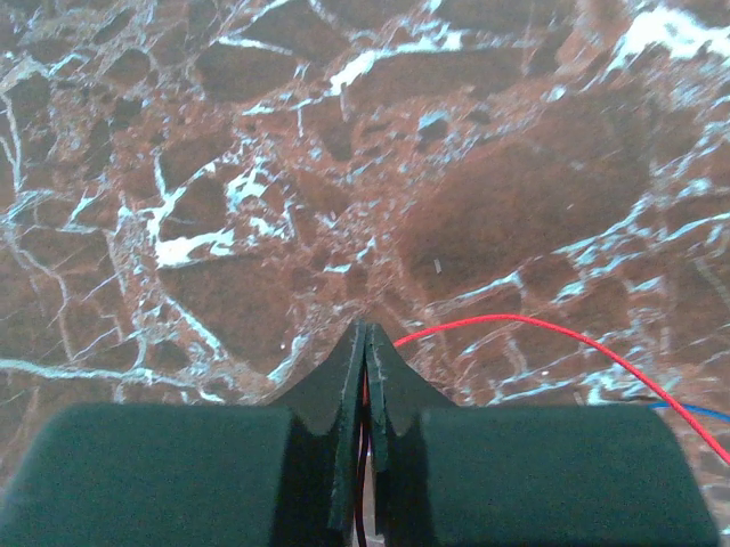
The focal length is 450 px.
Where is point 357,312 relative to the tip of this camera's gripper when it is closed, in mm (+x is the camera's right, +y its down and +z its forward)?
(2, 2, 87)

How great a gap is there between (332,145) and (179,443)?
0.25 meters

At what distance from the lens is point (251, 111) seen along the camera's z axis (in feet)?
0.93

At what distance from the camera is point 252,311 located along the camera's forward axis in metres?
0.25

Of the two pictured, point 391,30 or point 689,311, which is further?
point 391,30

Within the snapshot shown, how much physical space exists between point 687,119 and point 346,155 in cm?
18.3

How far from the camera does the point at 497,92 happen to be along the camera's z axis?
255 millimetres

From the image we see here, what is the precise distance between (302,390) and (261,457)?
5.9 centimetres

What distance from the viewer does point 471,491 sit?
0.03 meters

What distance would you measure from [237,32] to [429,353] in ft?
0.82

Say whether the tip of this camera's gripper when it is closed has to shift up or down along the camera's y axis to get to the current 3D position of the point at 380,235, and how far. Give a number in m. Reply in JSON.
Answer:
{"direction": "up", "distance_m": 0.040}

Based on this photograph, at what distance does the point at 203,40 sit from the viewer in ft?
1.00

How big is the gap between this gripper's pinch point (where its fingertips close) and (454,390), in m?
0.09

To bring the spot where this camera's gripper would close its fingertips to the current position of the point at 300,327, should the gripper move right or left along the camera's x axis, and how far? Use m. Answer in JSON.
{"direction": "left", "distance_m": 0.029}

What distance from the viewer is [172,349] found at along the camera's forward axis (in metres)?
0.25

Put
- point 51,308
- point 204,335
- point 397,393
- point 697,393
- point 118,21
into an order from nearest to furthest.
point 397,393 → point 697,393 → point 204,335 → point 51,308 → point 118,21

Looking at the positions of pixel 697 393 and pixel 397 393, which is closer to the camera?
pixel 397 393

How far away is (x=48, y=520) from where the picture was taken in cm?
2.9

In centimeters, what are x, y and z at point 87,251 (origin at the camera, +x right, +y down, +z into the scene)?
(-17.6, -1.5, 27.9)

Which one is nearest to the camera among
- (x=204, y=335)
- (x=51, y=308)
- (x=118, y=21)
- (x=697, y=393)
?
(x=697, y=393)

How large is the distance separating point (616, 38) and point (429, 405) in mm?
265

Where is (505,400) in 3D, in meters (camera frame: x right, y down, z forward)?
(0.067, 0.060, 0.212)

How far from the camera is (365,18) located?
0.935ft

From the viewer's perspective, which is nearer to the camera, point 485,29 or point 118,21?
point 485,29

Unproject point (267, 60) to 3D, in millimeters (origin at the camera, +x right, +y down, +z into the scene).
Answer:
(-65, -140, 291)

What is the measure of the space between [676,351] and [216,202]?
0.842 ft

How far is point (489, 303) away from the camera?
0.23 metres
